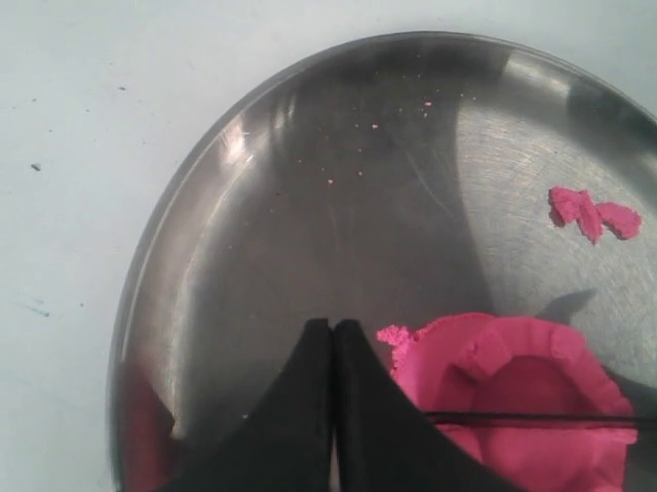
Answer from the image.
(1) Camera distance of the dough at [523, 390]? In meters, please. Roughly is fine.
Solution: 0.14 m
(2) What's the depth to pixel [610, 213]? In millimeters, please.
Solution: 214 mm
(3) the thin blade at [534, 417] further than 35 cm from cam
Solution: no
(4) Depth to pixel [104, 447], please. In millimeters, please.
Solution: 140 mm
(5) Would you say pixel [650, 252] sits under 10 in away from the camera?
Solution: yes
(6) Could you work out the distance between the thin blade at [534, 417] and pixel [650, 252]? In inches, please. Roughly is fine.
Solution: 4 in
